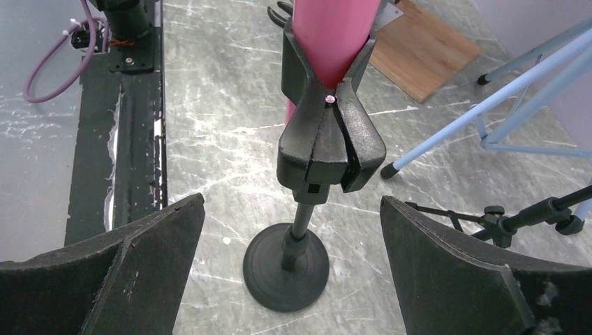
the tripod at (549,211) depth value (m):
0.291
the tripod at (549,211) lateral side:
right
